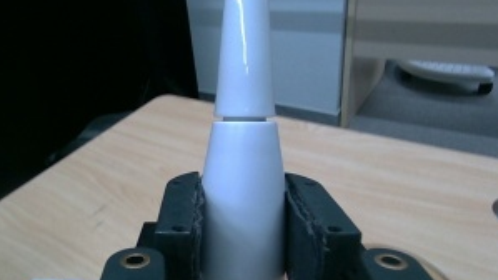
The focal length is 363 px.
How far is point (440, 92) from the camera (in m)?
1.60
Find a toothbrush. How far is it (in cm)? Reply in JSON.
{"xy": [240, 205], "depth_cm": 9.0}
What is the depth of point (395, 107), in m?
1.57
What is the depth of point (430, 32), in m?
1.17
